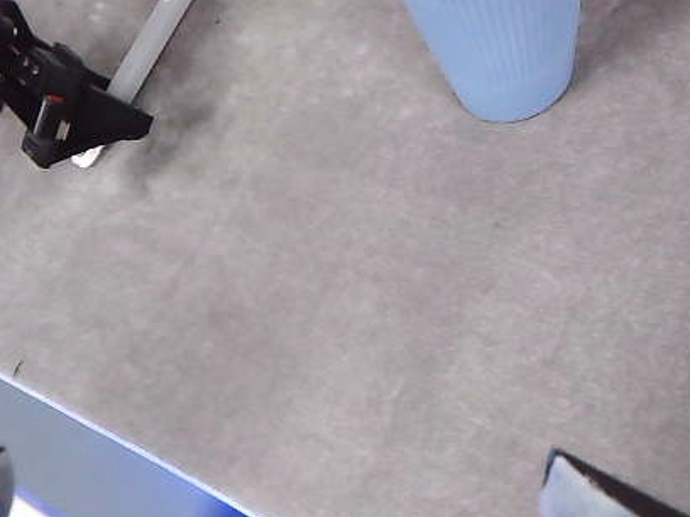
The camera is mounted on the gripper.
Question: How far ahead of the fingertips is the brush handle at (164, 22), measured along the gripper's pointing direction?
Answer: 40.7 centimetres

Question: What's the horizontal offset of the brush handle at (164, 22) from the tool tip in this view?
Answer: 7.4 centimetres left

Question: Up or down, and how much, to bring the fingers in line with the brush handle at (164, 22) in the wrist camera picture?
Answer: 7.3 centimetres up

